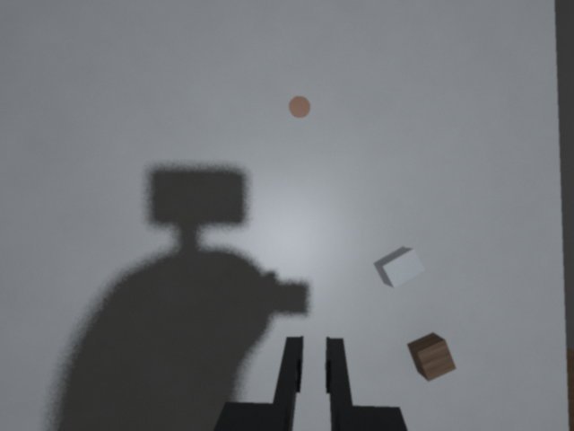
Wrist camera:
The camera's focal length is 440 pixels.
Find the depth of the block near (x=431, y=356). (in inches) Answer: 14.6
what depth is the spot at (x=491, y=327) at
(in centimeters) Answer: 40.3
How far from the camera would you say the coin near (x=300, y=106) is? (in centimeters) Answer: 39.7
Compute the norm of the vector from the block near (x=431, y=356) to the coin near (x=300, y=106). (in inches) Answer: 9.8
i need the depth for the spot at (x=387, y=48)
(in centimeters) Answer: 40.5
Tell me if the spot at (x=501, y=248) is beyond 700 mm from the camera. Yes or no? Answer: no
